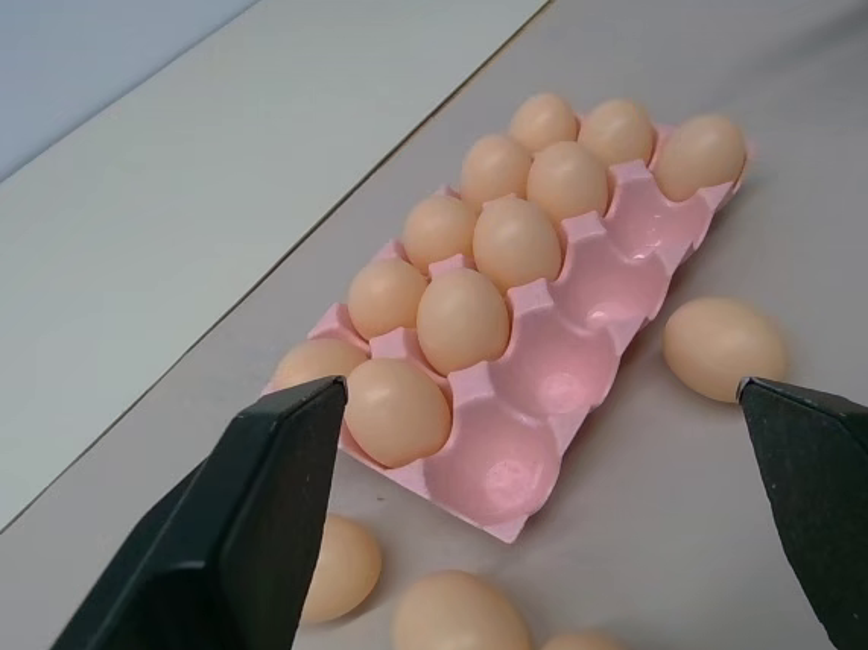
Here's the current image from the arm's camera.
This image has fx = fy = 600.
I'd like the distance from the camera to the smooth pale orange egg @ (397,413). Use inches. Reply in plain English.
Estimated at 8.7 inches.
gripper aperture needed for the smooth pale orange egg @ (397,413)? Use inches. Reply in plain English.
Something like 1.5 inches.
